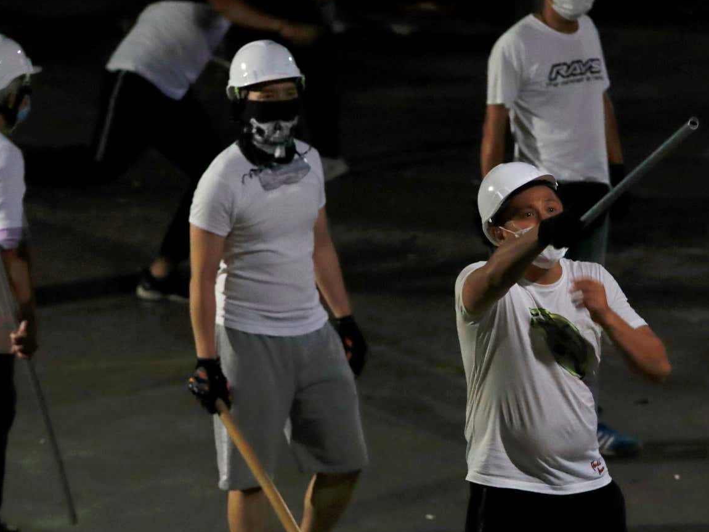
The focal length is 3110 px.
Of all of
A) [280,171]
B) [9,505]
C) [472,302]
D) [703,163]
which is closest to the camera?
[472,302]

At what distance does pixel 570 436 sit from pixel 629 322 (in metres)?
0.38

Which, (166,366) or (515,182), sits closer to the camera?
(515,182)

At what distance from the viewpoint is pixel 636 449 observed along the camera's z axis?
13.8 meters

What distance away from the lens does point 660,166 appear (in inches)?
961

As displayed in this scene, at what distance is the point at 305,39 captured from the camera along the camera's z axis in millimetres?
19403

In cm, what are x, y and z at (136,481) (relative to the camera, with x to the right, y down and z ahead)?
(-94, 93, 1341)

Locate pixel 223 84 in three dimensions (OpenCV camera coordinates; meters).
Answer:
(-1.27, -1.76, 30.05)

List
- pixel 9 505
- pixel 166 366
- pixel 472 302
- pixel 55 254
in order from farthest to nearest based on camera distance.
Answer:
pixel 55 254
pixel 166 366
pixel 9 505
pixel 472 302

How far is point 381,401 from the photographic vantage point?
15.2 meters

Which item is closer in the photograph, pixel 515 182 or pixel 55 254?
pixel 515 182

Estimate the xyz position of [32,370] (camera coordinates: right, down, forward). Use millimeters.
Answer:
(-1243, 402, 11998)

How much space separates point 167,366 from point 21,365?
756 millimetres

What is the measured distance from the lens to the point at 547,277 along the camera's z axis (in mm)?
8474

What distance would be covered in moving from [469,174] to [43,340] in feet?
24.9

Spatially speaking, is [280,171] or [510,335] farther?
[280,171]

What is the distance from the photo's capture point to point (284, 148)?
418 inches

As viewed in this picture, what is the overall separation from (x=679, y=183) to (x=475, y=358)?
587 inches

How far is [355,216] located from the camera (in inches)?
860

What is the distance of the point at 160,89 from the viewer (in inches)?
688

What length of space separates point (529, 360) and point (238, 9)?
9589 millimetres

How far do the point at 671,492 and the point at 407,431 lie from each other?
1788 millimetres

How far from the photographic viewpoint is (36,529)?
493 inches
